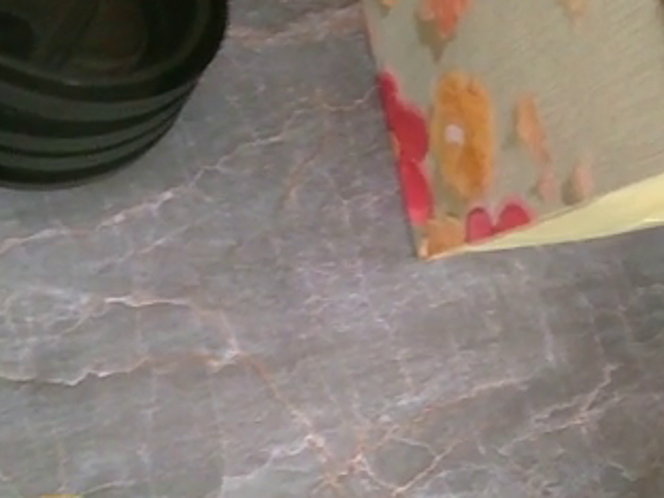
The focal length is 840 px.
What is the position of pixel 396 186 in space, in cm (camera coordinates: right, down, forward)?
(2.3, -2.2, 29.2)

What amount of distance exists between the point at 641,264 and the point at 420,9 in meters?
0.137

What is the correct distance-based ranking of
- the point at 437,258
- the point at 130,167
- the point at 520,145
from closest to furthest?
the point at 520,145, the point at 130,167, the point at 437,258

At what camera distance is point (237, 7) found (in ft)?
0.932

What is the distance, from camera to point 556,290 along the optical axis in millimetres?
305

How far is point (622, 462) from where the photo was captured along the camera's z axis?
302 mm

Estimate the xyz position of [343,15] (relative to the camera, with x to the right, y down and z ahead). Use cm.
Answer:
(0.5, -8.3, 29.6)

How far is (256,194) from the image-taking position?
0.904 ft

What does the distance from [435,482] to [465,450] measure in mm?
15

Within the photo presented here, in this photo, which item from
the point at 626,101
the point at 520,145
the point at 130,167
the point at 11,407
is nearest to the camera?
the point at 626,101

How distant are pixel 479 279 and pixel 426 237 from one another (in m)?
0.029

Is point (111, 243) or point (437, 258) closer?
point (111, 243)

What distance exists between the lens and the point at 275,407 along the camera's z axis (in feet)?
0.873

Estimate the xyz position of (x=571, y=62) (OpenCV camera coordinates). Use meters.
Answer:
(0.057, -0.044, 0.193)

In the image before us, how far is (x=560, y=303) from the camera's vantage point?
0.999ft

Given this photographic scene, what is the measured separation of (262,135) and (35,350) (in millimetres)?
96

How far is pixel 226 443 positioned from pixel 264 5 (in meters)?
0.145

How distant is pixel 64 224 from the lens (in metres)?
0.256

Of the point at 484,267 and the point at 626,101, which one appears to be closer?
the point at 626,101

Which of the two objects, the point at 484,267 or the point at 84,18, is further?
the point at 484,267

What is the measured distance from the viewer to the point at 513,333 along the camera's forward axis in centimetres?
29.6

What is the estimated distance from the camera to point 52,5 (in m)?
0.219

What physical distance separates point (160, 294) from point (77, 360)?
3.0 centimetres
